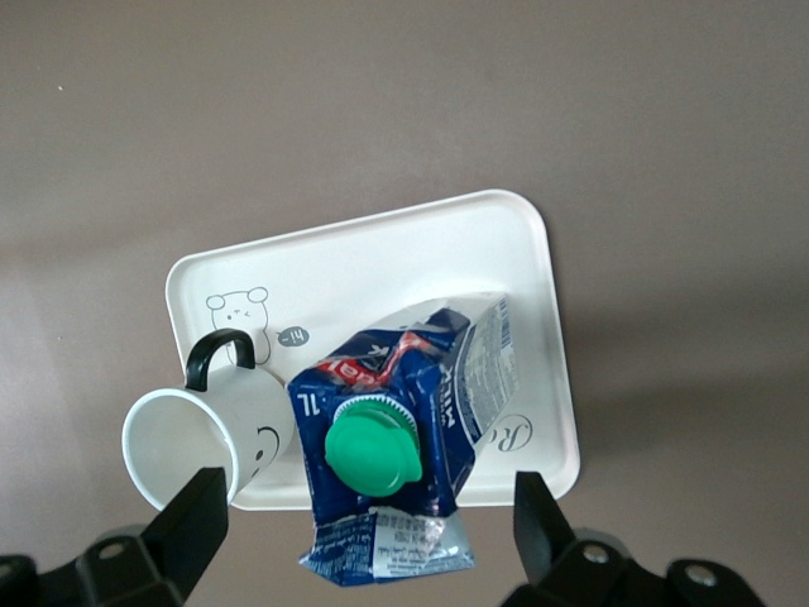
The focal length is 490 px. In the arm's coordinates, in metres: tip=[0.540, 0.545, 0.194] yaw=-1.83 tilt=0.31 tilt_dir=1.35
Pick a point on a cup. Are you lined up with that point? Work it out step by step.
Cup: at (229, 420)
Going straight down, the gripper lands at: (375, 483)
Gap right in the picture ≈ -0.149 m
Gap up in the picture ≈ -0.035 m (as if seen from straight overhead; perspective puts the point's pixel above the landing spot)
Picture right, in the arm's axes = (cos(yaw), sin(yaw)) = (cos(-1.83), sin(-1.83)) = (-0.256, -0.967)
Picture up, in the arm's axes = (-sin(yaw), cos(yaw)) = (0.967, -0.256)
Move = gap right × picture right + gap up × picture up = -0.149 × (-0.256, -0.967) + (-0.035) × (0.967, -0.256) = (0.004, 0.153) m
Target = tip + move = (0.540, 0.545) + (0.004, 0.153) = (0.544, 0.698) m
Length of the move = √(0.004² + 0.153²) = 0.153 m
Lined up (within 0.02 m)? 0.153 ≥ 0.02, so no
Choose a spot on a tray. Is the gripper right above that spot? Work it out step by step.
Tray: at (305, 290)
Going straight down, the gripper lands at: (375, 483)
Gap right in the picture ≈ -0.131 m
Gap up in the picture ≈ 0.044 m
Picture right, in the arm's axes = (cos(yaw), sin(yaw)) = (cos(-1.83), sin(-1.83)) = (-0.256, -0.967)
Picture up, in the arm's axes = (-sin(yaw), cos(yaw)) = (0.967, -0.256)
Move = gap right × picture right + gap up × picture up = -0.131 × (-0.256, -0.967) + 0.044 × (0.967, -0.256) = (0.076, 0.115) m
Target = tip + move = (0.540, 0.545) + (0.076, 0.115) = (0.616, 0.660) m
Length of the move = √(0.076² + 0.115²) = 0.138 m
Lined up (within 0.02 m)? 0.138 ≥ 0.02, so no
